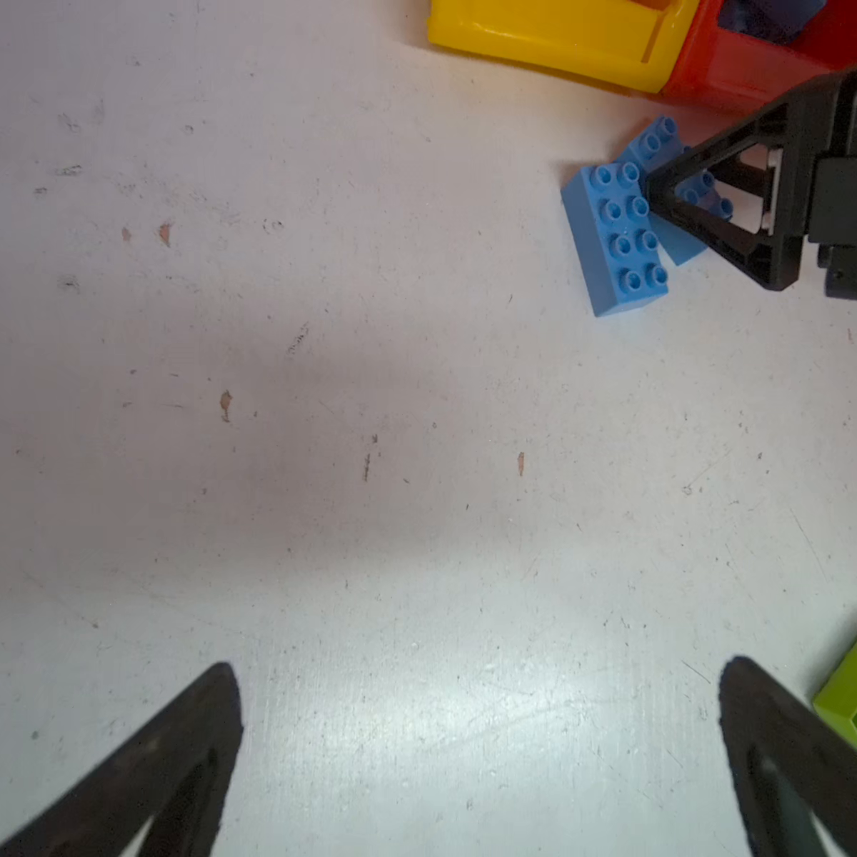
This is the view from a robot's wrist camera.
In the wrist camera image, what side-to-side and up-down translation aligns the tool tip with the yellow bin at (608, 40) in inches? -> Adjust 2.5 in right and 5.3 in up.
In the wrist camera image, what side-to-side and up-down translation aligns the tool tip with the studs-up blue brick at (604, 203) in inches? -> Adjust 2.5 in right and 2.8 in up.
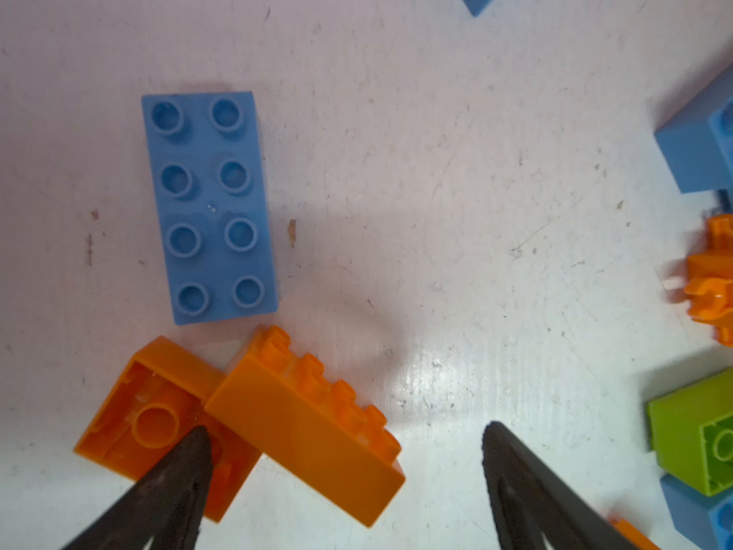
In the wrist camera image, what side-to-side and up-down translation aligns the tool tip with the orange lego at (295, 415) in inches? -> Adjust 0.6 in left and 0.3 in up.
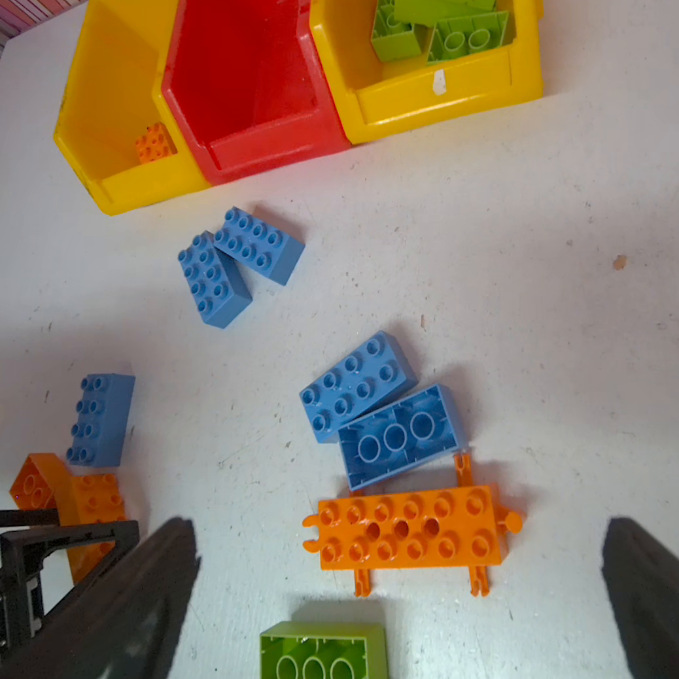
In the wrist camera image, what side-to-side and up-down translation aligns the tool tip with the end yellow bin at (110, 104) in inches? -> Adjust 10.2 in left and 2.1 in up.
